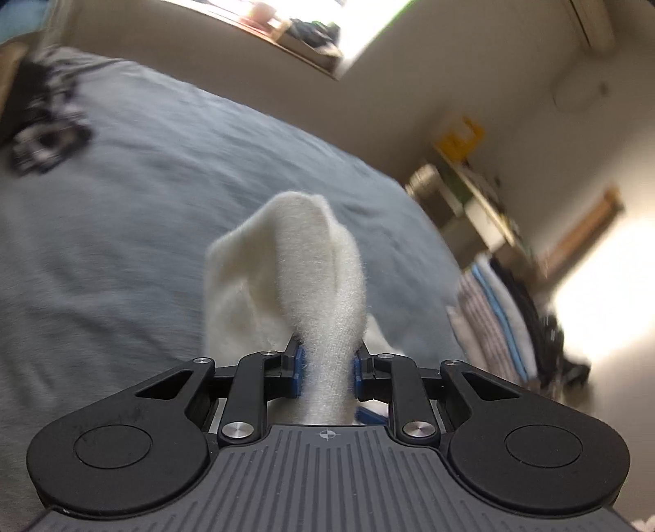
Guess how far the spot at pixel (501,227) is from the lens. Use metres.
Depth: 1.277 m.
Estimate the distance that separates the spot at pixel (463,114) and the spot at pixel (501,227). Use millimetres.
844 mm or so.
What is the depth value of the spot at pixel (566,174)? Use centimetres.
It's about 140.6 cm away.
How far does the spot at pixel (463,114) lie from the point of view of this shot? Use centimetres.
161.7 cm.
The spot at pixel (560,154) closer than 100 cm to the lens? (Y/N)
N.
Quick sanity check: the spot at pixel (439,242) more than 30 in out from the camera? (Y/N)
Y.
